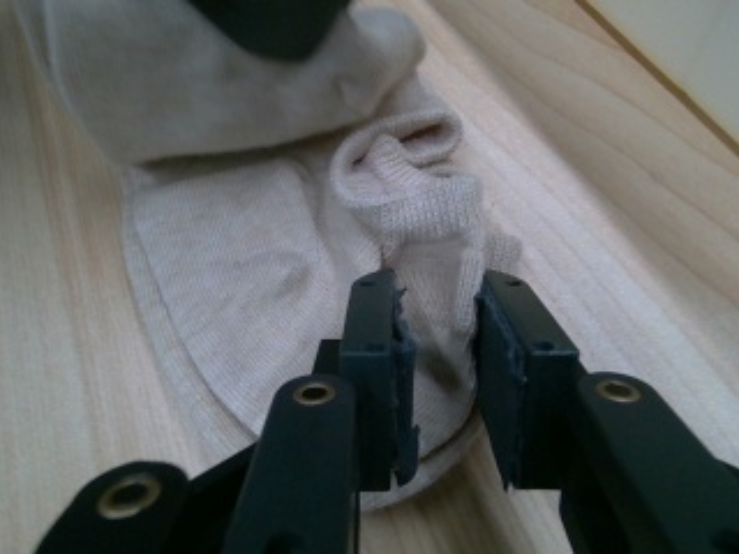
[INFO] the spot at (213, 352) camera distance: 4.1 in
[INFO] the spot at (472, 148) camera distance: 5.5 in
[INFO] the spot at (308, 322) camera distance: 4.0 in
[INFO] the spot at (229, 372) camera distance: 4.0 in
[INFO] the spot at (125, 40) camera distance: 4.0 in
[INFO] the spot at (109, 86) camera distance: 4.2 in
